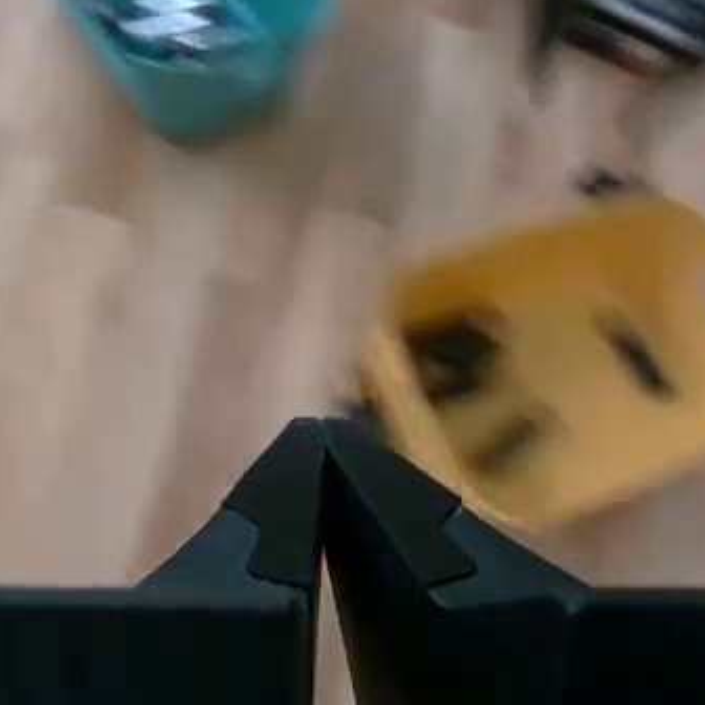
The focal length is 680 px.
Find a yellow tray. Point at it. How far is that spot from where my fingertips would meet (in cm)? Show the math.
Where the fingertips would meet: pixel (328, 452), depth: about 11.0 cm
Yellow tray: pixel (630, 265), depth: about 31.0 cm
Forward = object depth - fingertip depth = 31.0 - 11.0 = 20.0 cm
Right of the fingertips: about 15.8 cm
Down from the fingertips: about -5.0 cm
Total distance = sqrt(forward^2 + right^2 + down^2) = sqrt(20.0^2 + 15.8^2 + (-5.0)^2) = 26.0 cm
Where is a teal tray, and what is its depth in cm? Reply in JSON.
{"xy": [198, 99], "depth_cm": 31.1}
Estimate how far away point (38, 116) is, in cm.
33.4
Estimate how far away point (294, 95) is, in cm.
35.6
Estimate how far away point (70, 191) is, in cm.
31.9
